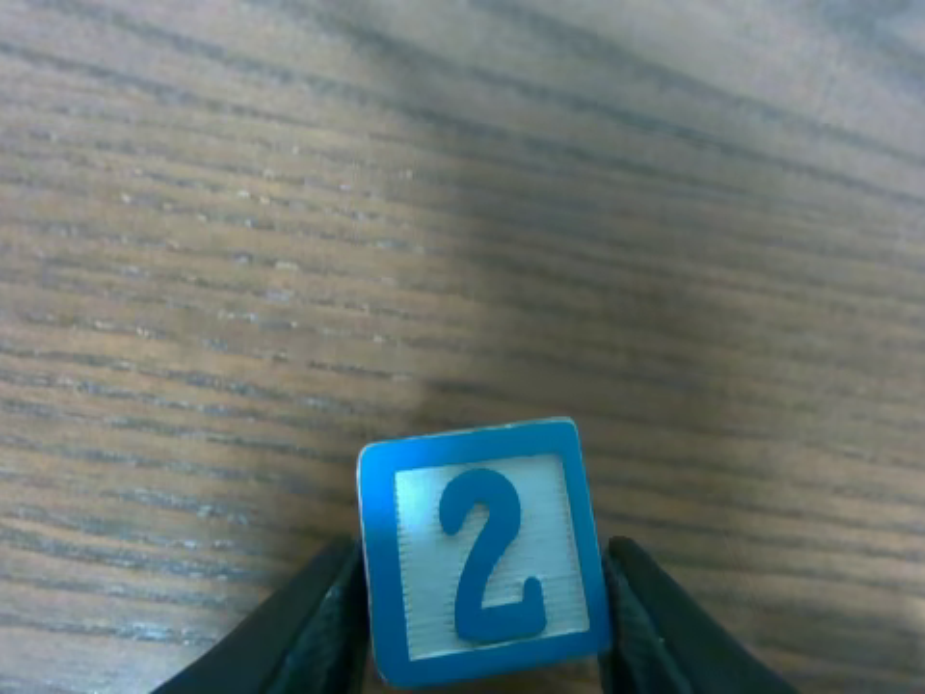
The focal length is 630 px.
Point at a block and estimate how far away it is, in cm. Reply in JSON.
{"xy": [480, 536], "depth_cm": 8.0}
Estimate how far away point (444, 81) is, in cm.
14.1
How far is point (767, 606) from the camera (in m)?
0.11
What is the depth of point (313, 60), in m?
0.14
